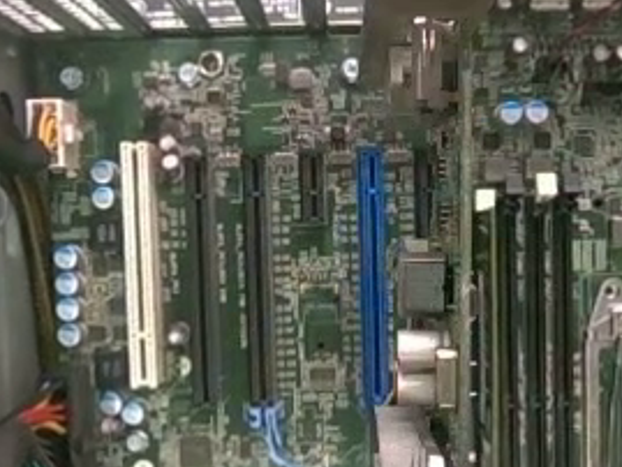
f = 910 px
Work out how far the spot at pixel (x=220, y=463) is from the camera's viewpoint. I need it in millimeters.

Maybe 333 millimeters.

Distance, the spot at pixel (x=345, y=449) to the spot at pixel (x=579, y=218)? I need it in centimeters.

It comes to 12.0 centimeters.

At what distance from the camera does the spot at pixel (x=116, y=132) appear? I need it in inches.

About 13.2 inches from the camera.

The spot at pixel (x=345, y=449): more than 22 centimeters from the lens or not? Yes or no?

yes

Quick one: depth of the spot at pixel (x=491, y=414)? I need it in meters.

Approximately 0.328 meters.

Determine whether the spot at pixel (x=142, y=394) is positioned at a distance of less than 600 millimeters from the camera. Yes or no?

yes

